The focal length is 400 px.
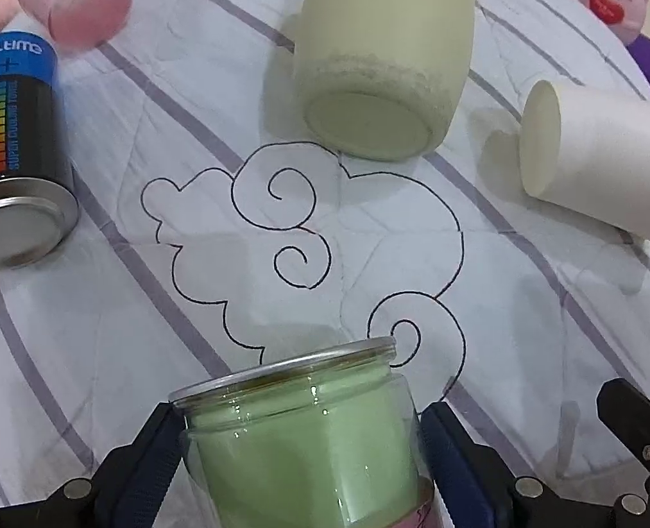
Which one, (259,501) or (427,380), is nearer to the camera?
(259,501)

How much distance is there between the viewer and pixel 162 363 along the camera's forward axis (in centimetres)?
13.6

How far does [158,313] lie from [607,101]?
0.198 metres

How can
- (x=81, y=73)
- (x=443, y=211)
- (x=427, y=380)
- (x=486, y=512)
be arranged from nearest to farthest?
(x=486, y=512) < (x=427, y=380) < (x=443, y=211) < (x=81, y=73)

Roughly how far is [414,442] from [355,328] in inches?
2.37

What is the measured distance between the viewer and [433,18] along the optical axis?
0.397 feet

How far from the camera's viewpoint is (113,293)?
0.472 ft

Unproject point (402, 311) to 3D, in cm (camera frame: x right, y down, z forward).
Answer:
(2.9, 1.7, 14.6)

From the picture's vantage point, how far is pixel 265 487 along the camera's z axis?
0.074 meters

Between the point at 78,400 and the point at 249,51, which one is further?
the point at 249,51

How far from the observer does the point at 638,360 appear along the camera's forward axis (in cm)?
14.2

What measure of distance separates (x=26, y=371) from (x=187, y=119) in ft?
0.447

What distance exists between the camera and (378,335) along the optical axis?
0.468 ft

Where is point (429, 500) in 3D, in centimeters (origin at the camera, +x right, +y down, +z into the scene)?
(2.6, 5.6, 8.1)

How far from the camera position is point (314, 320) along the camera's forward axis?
14.4 cm

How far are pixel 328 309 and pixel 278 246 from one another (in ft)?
0.103

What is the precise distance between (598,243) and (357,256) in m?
0.120

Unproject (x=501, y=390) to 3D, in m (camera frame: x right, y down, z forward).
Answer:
(0.069, 0.047, 0.137)

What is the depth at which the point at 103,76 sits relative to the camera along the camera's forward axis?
180 millimetres

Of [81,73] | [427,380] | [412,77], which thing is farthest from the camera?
[81,73]

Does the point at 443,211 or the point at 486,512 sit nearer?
the point at 486,512

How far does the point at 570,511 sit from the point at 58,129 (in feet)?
0.730

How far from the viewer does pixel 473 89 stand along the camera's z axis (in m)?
0.180
